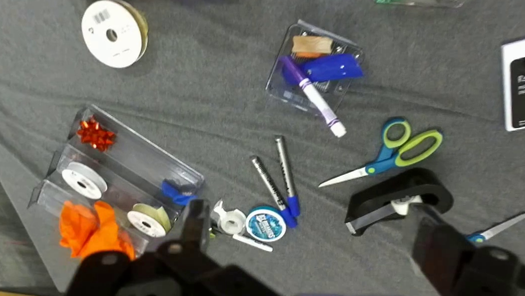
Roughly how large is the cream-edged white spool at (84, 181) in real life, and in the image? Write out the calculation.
Actual span ≈ 8.6 cm
Edges: (67, 166), (101, 195)
Span in the image = sqrt((101 - 67)^2 + (195 - 166)^2) = 45 px
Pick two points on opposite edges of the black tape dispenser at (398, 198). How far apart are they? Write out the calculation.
Actual span ≈ 14.8 cm
Edges: (347, 213), (444, 186)
Span in the image = sqrt((444 - 347)^2 + (213 - 186)^2) = 101 px
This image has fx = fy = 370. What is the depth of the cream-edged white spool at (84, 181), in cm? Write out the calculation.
Distance = focal length * actual span / span in the image = 370 * 8.6 / 45 = 70.7 cm
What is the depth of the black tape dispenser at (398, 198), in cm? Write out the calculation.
Distance = focal length * actual span / span in the image = 370 * 14.8 / 101 = 54.2 cm
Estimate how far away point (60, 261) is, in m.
0.95
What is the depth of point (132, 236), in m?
0.72
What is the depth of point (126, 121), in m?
0.68
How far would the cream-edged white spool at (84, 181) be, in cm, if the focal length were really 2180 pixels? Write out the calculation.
Distance = focal length * actual span / span in the image = 2180 * 8.6 / 45 = 416.6 cm
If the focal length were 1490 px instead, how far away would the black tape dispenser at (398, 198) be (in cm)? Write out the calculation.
Distance = focal length * actual span / span in the image = 1490 * 14.8 / 101 = 218.3 cm
